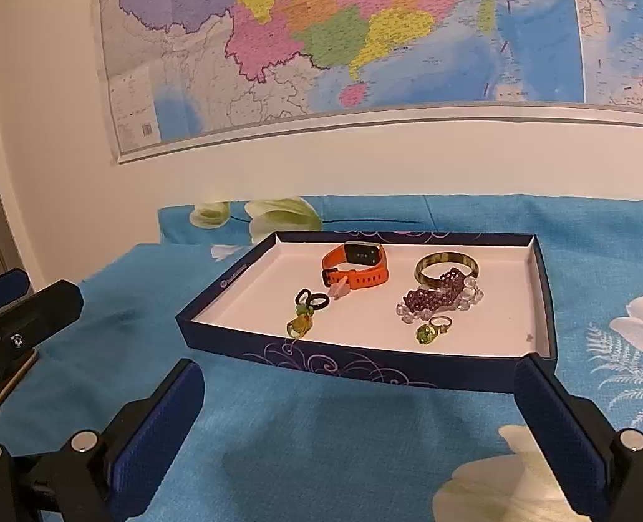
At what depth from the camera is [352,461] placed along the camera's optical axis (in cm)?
19.8

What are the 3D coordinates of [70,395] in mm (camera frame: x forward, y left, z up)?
(276, 229, -120)

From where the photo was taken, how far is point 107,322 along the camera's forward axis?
0.379 meters

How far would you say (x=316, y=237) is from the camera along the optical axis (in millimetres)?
442

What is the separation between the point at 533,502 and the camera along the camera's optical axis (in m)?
0.142

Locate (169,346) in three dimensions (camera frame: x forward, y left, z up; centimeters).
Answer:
(33.1, 14.3, -7.9)

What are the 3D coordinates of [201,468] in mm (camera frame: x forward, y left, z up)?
(206, 78, -128)

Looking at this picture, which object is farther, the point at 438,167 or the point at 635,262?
the point at 438,167

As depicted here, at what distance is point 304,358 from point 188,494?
126 mm

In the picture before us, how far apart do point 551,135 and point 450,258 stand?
189mm

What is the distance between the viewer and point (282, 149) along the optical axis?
1.687 ft

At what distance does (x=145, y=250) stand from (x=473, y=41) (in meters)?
0.552

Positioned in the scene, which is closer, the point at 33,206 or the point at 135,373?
the point at 135,373

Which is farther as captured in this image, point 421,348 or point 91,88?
point 91,88

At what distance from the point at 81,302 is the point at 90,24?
742mm

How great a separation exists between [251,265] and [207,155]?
25.4 cm

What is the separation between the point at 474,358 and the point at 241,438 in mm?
155

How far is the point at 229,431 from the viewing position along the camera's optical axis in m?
0.233

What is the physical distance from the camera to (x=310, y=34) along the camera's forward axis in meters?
0.422

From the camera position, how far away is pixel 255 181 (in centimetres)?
55.7

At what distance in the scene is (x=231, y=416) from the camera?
246 millimetres

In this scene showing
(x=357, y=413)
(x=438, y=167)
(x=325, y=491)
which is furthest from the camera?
(x=438, y=167)

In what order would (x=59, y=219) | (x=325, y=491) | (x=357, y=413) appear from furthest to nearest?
(x=59, y=219) > (x=357, y=413) > (x=325, y=491)
